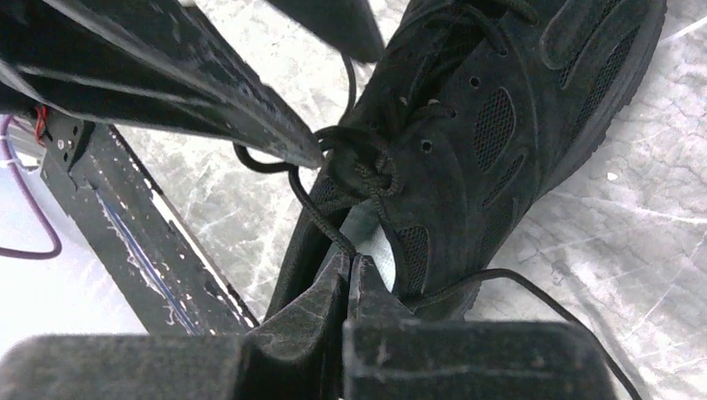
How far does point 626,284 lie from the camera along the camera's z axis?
7.82 inches

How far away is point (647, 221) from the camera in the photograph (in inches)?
7.53

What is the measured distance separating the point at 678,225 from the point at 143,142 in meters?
0.397

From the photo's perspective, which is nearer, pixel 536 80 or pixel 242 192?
pixel 536 80

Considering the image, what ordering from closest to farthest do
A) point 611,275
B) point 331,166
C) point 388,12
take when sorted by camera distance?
point 331,166, point 611,275, point 388,12

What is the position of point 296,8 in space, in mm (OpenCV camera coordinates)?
(-18, -62, 137)

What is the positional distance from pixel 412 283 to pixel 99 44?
12.4 cm

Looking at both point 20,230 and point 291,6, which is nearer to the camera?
point 291,6

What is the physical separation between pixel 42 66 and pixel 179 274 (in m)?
0.300

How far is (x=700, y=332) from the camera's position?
0.606 feet

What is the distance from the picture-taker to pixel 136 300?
1.346 feet

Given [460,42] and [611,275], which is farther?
[611,275]

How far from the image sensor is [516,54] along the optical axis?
5.84 inches

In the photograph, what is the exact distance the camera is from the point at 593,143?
0.186m

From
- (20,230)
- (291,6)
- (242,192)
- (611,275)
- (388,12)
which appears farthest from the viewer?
(20,230)

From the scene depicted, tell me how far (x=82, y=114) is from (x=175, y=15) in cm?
5.4

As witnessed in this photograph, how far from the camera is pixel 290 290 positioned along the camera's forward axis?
0.191 meters

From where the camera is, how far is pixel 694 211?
18.1cm

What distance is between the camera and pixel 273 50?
0.295 meters

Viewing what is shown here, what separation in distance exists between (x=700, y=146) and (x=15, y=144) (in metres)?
0.628

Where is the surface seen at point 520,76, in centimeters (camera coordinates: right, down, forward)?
(6.1, -4.5, 15.0)

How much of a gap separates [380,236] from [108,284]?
0.389 metres

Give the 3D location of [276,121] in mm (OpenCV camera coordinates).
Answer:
(-21, -21, 115)
